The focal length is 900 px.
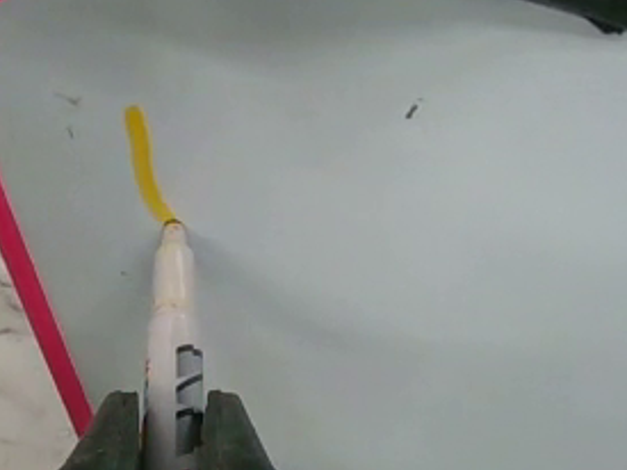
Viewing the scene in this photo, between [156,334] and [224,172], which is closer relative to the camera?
[156,334]

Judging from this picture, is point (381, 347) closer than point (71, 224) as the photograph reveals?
No

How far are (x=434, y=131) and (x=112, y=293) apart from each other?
7.2 centimetres

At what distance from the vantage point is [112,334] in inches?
7.40

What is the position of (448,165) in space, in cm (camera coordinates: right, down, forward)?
(2.5, -1.3, 17.7)

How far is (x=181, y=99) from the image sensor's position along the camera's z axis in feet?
0.548

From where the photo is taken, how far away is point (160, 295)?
0.531 feet

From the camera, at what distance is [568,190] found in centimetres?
18.2

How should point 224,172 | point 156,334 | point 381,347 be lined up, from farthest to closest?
point 381,347 → point 224,172 → point 156,334

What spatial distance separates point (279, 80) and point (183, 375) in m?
0.058

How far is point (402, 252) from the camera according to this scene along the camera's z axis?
0.609ft

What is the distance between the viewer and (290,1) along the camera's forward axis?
0.161 metres

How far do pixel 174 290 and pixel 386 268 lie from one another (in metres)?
0.047

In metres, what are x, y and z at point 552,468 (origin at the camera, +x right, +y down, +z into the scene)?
(0.060, 0.059, 0.228)

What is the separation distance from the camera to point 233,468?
106 mm

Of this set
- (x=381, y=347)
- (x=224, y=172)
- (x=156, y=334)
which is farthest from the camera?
(x=381, y=347)

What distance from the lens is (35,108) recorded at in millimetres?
166

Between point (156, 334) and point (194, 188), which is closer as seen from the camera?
point (156, 334)

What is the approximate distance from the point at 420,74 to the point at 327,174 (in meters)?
0.025

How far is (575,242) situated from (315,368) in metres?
0.060

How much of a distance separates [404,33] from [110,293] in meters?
0.078

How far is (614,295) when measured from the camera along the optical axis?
200mm

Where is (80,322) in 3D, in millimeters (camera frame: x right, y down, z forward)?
(-50, 19, 187)
